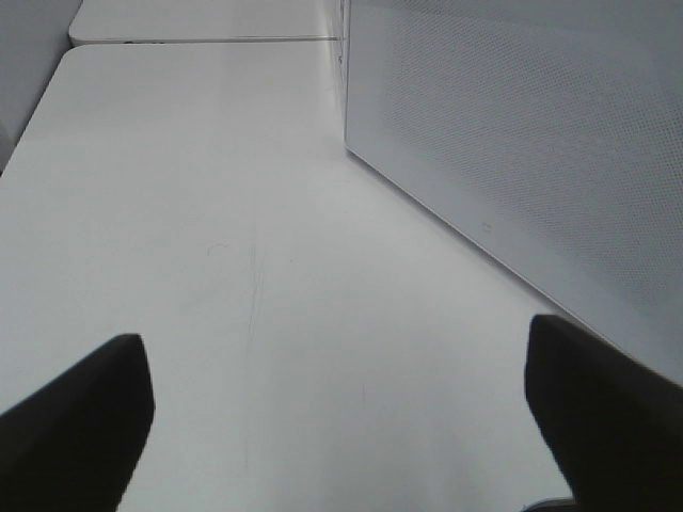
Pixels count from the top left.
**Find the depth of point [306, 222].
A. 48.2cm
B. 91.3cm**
A

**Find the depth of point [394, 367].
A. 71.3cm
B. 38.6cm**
B

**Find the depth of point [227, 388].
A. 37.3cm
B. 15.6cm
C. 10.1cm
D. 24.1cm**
A

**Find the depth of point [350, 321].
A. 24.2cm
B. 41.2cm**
B

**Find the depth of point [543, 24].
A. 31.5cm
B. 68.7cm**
A

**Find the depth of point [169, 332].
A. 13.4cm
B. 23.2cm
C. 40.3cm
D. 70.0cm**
C

